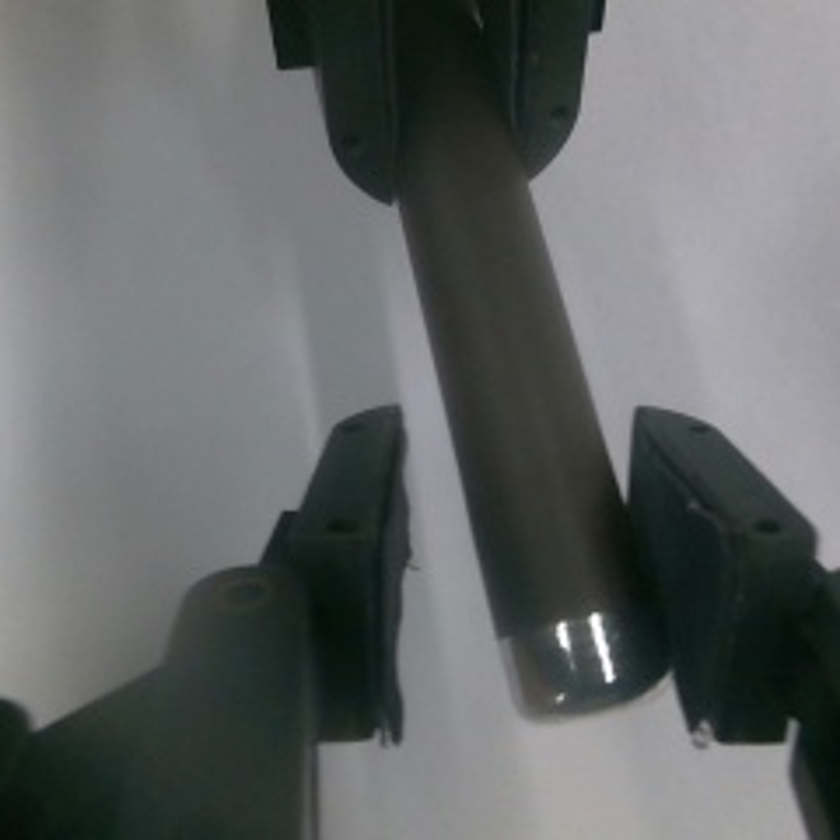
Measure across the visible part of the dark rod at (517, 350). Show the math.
Physical size ≈ 1.8 cm
Endpoints: (439, 373), (571, 336)
Size in pixels = √((571 − 439)² + (373 − 336)²) = 137 px
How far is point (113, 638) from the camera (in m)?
0.164
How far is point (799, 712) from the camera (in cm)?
6.9
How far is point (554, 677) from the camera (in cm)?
8.9
